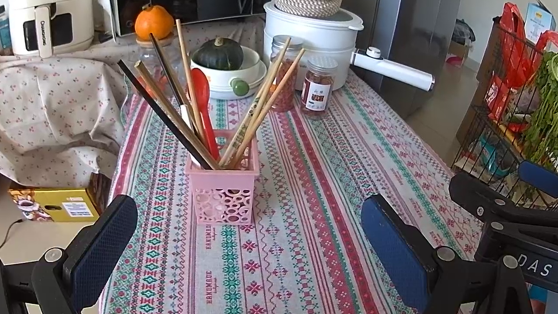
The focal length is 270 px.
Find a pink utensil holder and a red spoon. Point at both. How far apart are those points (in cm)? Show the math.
Pink utensil holder: at (221, 194), depth ~ 29.9 cm
Red spoon: at (199, 82), depth ~ 30.6 cm
Offset in the image plane ~ 13.2 cm
Depth offset = 30.6 - 29.9 = 0.7 cm
Total distance = sqrt(offset in the image plane**2 + depth offset**2) = sqrt(13.2**2 + 0.7**2) = 13.2 cm
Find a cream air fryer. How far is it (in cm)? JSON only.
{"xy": [51, 19], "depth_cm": 46.2}
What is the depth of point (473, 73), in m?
2.120
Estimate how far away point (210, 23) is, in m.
0.728
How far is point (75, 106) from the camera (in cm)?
55.9
